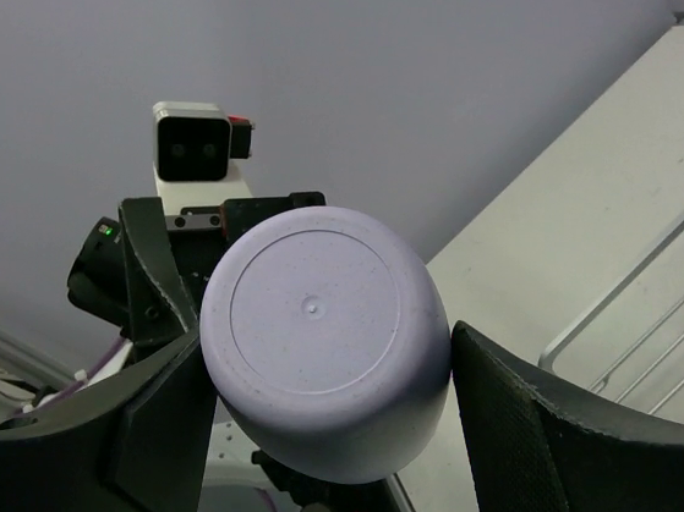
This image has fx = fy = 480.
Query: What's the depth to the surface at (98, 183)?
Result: It's 615 millimeters away.
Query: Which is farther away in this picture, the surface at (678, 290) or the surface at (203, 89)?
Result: Looks like the surface at (203, 89).
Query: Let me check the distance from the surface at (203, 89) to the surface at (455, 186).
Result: Estimated: 395 millimeters.
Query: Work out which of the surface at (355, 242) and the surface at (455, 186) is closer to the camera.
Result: Going with the surface at (355, 242).
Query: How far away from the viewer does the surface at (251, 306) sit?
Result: Maybe 119 millimeters.
